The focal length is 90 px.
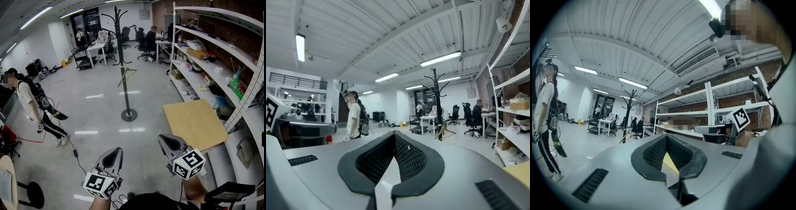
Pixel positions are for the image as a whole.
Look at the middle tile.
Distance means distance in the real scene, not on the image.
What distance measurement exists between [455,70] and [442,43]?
8.816 feet

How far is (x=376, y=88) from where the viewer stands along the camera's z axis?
6134 mm

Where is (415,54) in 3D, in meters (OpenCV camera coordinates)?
(0.608, -1.630, 2.499)

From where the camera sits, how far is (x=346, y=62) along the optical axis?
2.63 m

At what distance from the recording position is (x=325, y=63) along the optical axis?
2476 mm

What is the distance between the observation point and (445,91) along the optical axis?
5614 millimetres

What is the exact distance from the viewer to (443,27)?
1.36 m

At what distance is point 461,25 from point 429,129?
166.45 inches

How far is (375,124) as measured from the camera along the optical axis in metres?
5.89

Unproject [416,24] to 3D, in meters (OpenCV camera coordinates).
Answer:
(0.363, -1.433, 1.148)

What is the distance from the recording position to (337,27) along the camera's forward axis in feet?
3.78

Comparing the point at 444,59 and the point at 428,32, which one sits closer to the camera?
the point at 428,32

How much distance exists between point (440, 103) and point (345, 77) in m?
4.58

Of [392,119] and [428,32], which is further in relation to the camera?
[392,119]

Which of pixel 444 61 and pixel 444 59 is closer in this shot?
pixel 444 59

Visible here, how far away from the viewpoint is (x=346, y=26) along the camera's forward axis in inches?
46.52

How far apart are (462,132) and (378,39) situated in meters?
4.53
